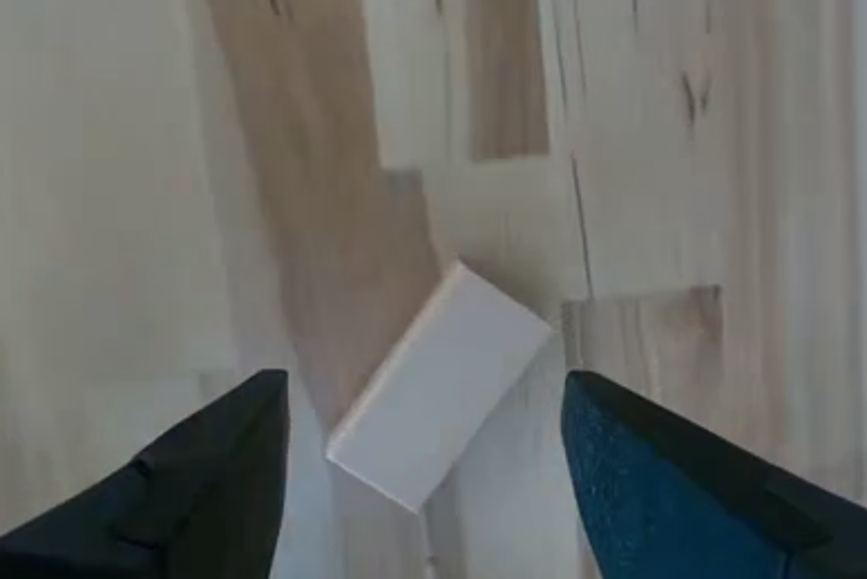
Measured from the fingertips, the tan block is 76 mm away.
